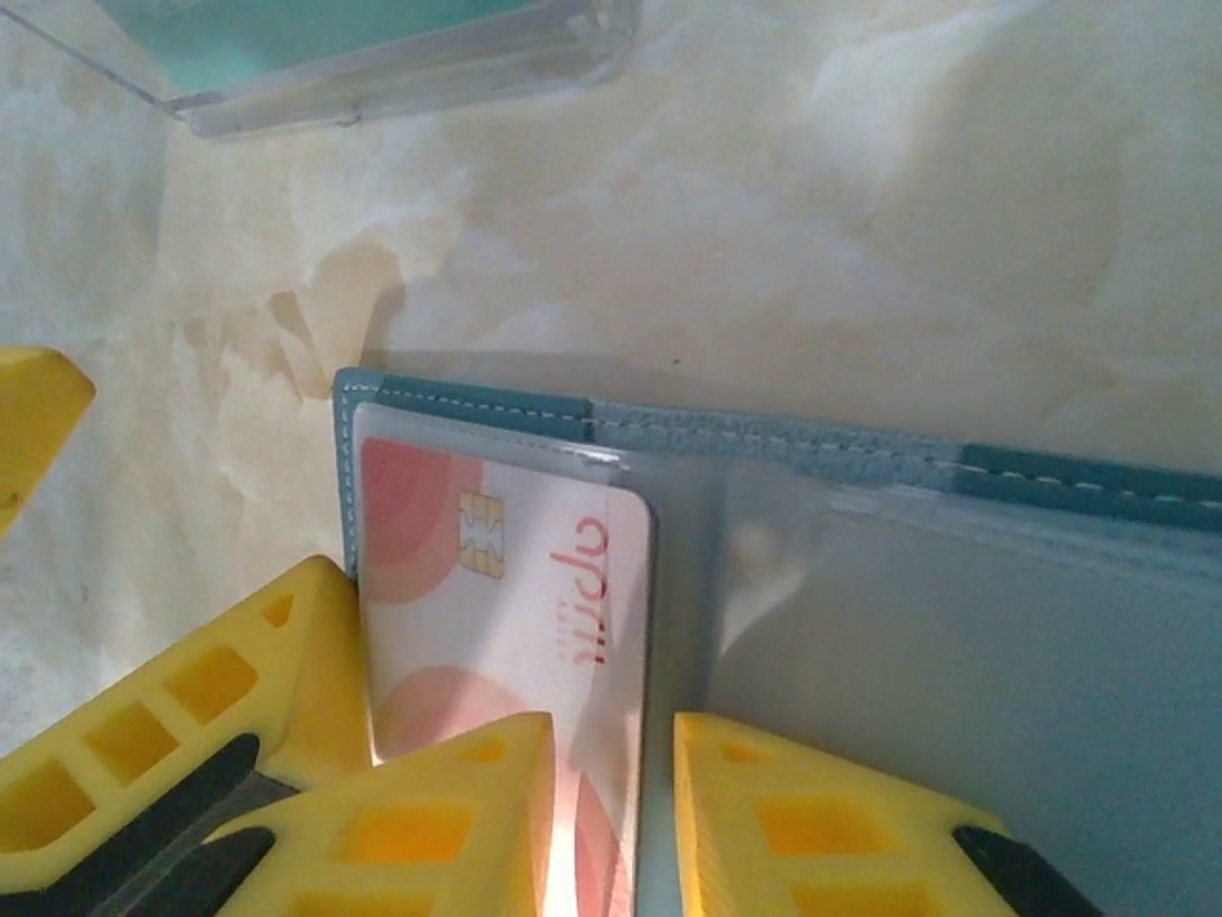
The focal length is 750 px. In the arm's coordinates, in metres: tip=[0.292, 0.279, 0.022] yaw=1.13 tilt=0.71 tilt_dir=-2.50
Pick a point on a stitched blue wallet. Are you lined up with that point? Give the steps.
Stitched blue wallet: pixel (1070, 488)
Spot straight below the gripper: (620, 748)
Gap right in the image: about 0.046 m
Gap up in the image: about 0.036 m
Image right, in the arm's axes = (cos(yaw), sin(yaw)) = (cos(1.13), sin(1.13)) = (0.427, 0.904)
Image up, in the arm's axes = (-sin(yaw), cos(yaw)) = (-0.904, 0.427)
Move = gap right * image right + gap up * image up = 0.046 * (0.427, 0.904) + 0.036 * (-0.904, 0.427) = (-0.013, 0.057) m
Goal = tip + move = (0.292, 0.279) + (-0.013, 0.057) = (0.279, 0.336) m
Length of the move = sqrt((-0.013)^2 + 0.057^2) = 0.058 m
Lined up (within 0.02 m)? 0.058 >= 0.02, so no
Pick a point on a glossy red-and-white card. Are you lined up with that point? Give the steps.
Glossy red-and-white card: pixel (506, 593)
Spot straight below the gripper: (620, 748)
Gap right in the image: about -0.018 m
Gap up in the image: about 0.017 m
Image right, in the arm's axes = (cos(yaw), sin(yaw)) = (cos(1.13), sin(1.13)) = (0.427, 0.904)
Image up, in the arm's axes = (-sin(yaw), cos(yaw)) = (-0.904, 0.427)
Move = gap right * image right + gap up * image up = -0.018 * (0.427, 0.904) + 0.017 * (-0.904, 0.427) = (-0.023, -0.009) m
Goal = tip + move = (0.292, 0.279) + (-0.023, -0.009) = (0.269, 0.270) m
Length of the move = sqrt((-0.023)^2 + (-0.009)^2) = 0.025 m
Lined up (within 0.02 m)? 0.025 >= 0.02, so no
